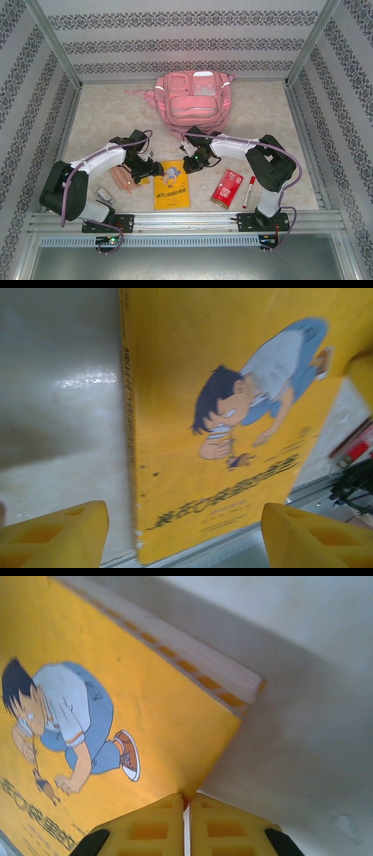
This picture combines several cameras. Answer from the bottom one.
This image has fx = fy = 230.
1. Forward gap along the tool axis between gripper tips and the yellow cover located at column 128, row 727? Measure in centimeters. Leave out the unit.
1.1
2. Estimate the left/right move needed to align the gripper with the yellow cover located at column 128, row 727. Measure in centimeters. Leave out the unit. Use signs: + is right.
-2.3
